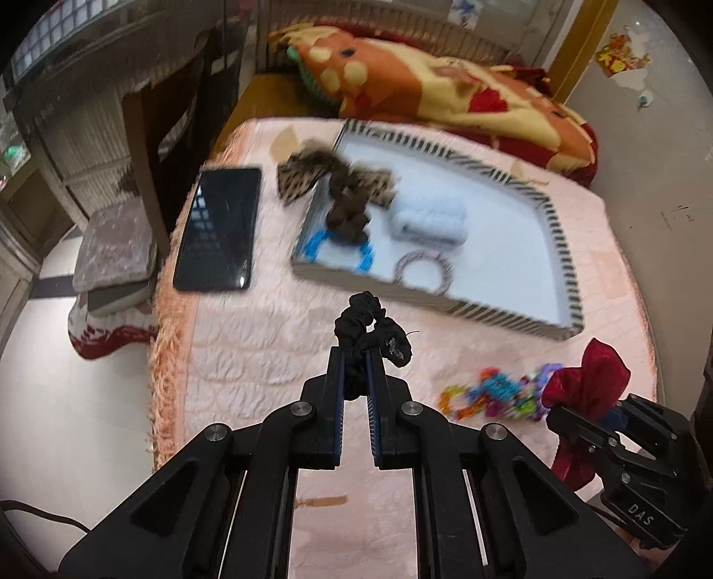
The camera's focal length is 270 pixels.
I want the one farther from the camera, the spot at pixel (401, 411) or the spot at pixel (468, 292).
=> The spot at pixel (468, 292).
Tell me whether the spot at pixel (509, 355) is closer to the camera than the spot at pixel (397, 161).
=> Yes.
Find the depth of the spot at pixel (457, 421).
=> 20.7 cm.
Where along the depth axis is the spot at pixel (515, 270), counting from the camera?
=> 29.3 cm.
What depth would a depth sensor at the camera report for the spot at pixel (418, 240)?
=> 27.1 cm.
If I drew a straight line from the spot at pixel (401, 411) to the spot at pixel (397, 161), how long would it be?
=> 33.6 cm.
